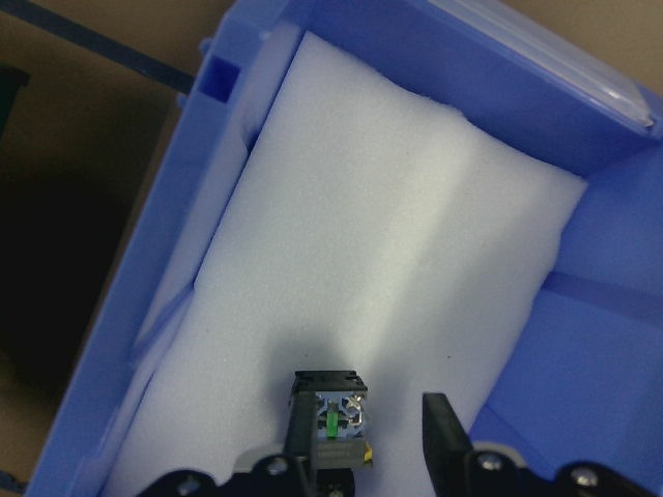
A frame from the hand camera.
Question: how far away is the surface at x=320, y=240 from the camera in this shot
Report lengths in millimetres.
Answer: Approximately 247 mm.

Question: Depth of the surface at x=435, y=95 from the viewer? Report lengths in millimetres.
Answer: Approximately 246 mm.

Question: Along the viewing direction, how far away is the surface at x=67, y=259? Report lengths in millimetres.
Answer: Approximately 255 mm.

Question: The surface at x=529, y=189 farther than the surface at x=602, y=297 by? Report lengths in millimetres.
Answer: Approximately 35 mm.

Question: I need to know if the surface at x=106, y=100 is closer than 600 mm to the camera. (Y/N)
Answer: Y.

